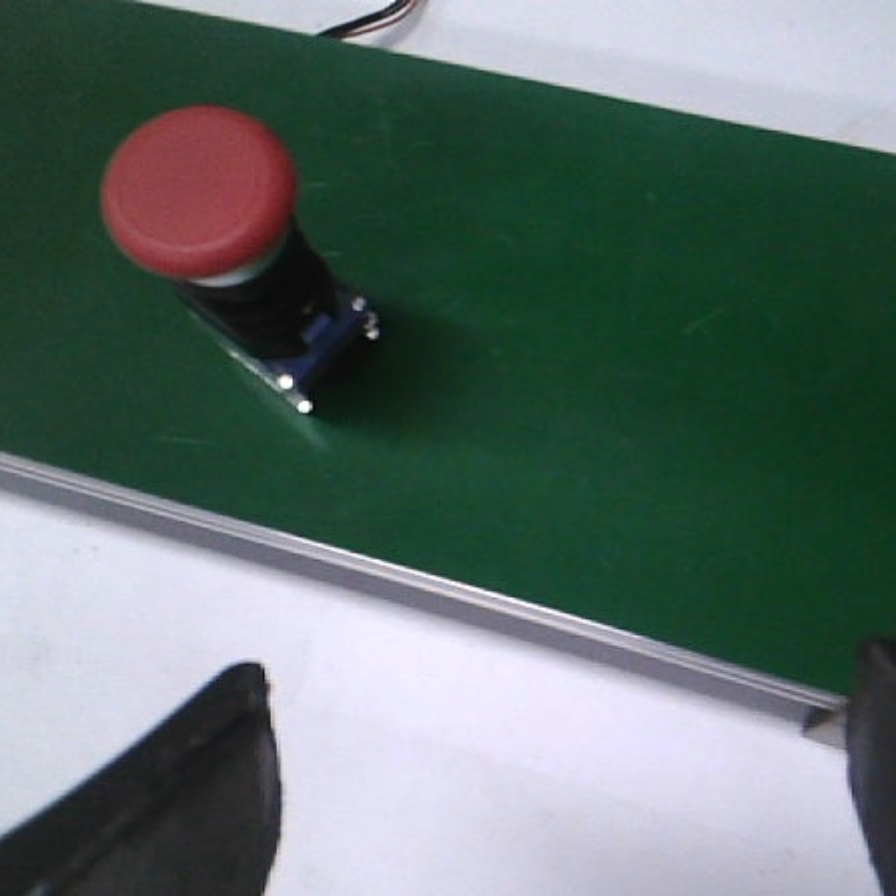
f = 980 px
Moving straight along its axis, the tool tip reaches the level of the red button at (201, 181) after 0.094 m.
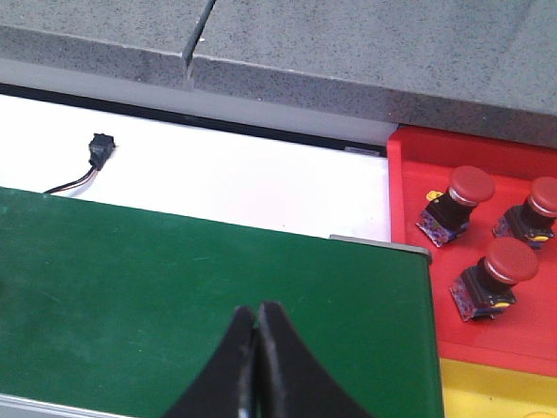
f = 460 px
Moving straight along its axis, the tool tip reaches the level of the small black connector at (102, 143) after 0.374 m.
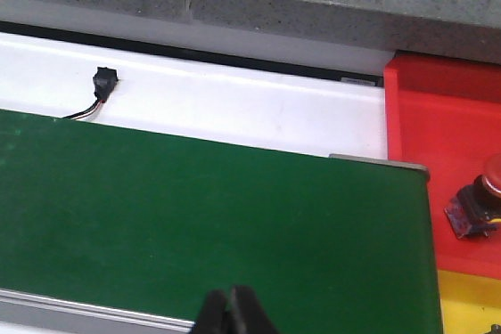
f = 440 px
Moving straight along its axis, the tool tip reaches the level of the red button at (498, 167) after 0.230 m.
